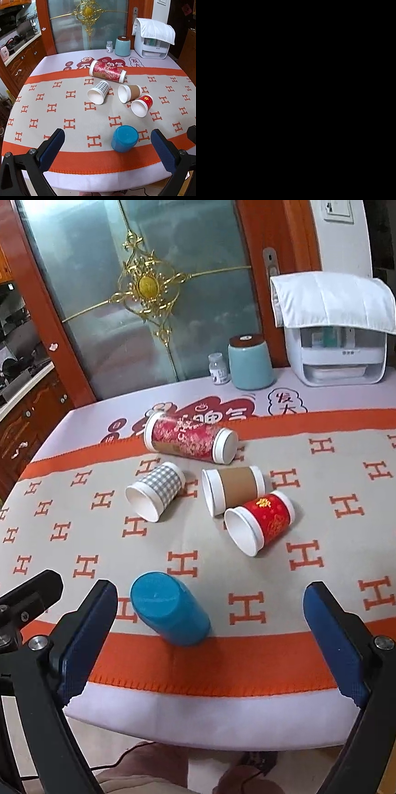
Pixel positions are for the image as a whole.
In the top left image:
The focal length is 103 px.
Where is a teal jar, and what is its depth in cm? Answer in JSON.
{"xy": [122, 46], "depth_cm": 63.3}
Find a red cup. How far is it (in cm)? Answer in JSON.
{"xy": [141, 105], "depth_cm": 36.5}
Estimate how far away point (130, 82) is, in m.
0.518
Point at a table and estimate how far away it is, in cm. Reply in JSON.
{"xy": [90, 179], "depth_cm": 25.0}
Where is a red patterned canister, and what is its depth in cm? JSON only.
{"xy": [107, 71], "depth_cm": 47.1}
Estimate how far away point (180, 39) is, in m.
1.835
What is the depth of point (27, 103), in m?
0.422
